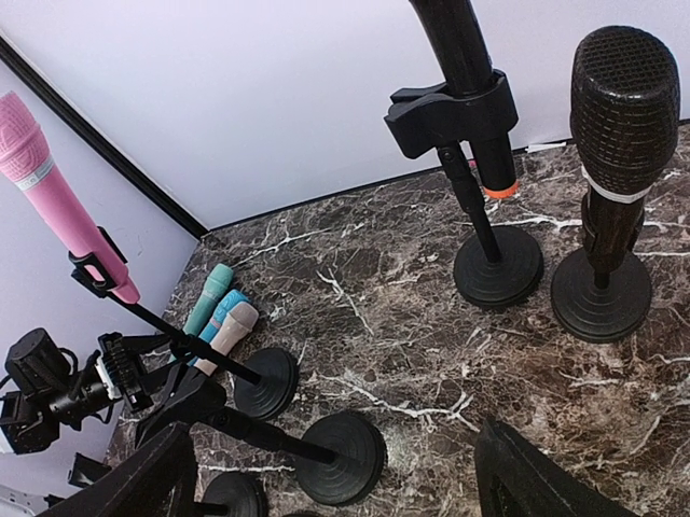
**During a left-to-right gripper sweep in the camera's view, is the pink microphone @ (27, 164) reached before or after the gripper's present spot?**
before

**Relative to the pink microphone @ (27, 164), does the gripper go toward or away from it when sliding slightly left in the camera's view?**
toward

